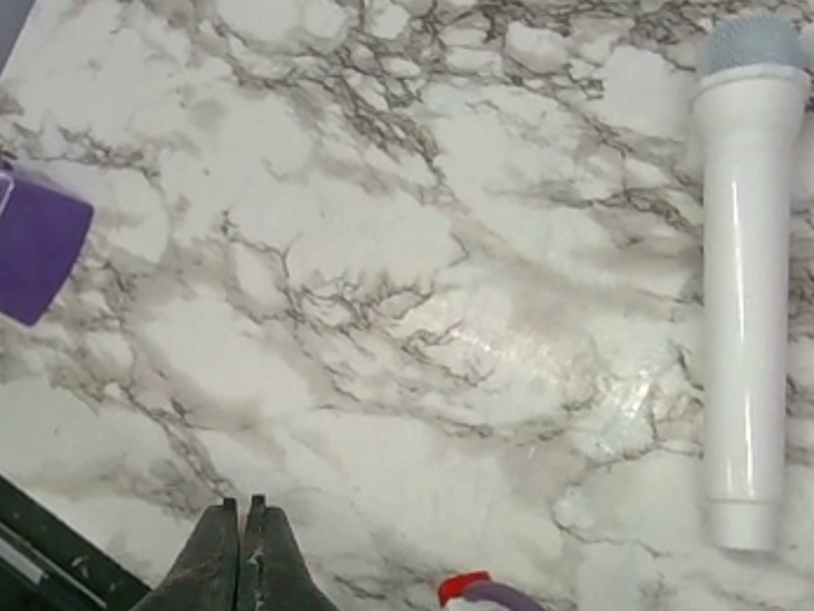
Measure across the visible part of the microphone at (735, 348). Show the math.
Physical span ≈ 22.9 cm
Edge pixels: (723, 547), (756, 14)
Apparent span = √((756 − 723)² + (547 − 14)²) = 534 px
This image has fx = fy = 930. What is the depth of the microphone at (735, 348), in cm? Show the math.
Depth = focal length × physical span ÷ apparent span = 930 × 22.9 ÷ 534 = 39.9 cm
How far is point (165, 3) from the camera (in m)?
0.62
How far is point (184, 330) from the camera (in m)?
0.57
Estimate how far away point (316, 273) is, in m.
0.53
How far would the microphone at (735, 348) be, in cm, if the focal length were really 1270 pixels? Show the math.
Depth = focal length × physical span ÷ apparent span = 1270 × 22.9 ÷ 534 = 54.5 cm
